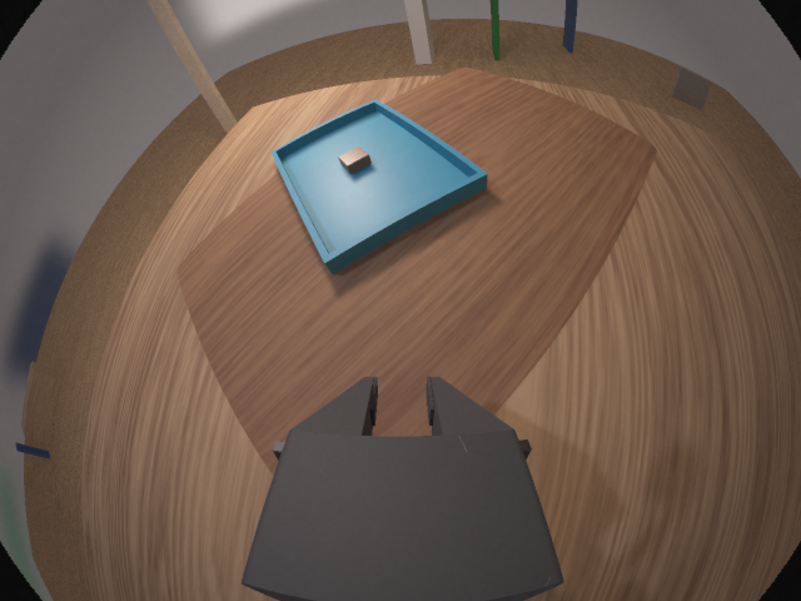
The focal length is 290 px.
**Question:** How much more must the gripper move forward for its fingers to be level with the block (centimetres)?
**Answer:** 21.3 centimetres

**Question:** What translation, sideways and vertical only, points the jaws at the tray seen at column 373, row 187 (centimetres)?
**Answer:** 2.9 centimetres left and 8.9 centimetres up

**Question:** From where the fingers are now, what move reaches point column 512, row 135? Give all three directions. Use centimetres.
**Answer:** 13.5 centimetres right, 15.9 centimetres up and 23.8 centimetres forward

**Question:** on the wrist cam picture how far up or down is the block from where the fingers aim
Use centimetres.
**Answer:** 11.9 centimetres up

